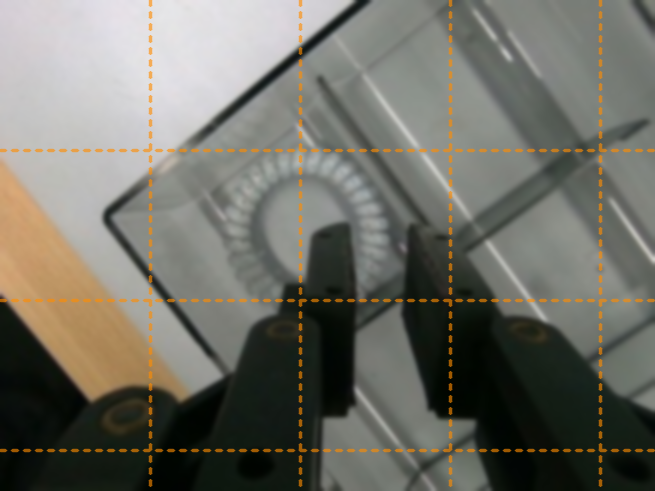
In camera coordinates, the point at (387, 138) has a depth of 14 centimeters.
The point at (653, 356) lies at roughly 14 centimeters from the camera.
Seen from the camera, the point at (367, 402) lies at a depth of 15 centimeters.
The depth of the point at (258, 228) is 14 centimeters.
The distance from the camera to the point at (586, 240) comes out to 14 centimeters.
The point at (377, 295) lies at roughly 14 centimeters from the camera.
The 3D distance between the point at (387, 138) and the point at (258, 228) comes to 5 centimeters.
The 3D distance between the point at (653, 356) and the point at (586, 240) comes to 4 centimeters.
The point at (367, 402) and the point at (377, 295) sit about 4 centimeters from each other.
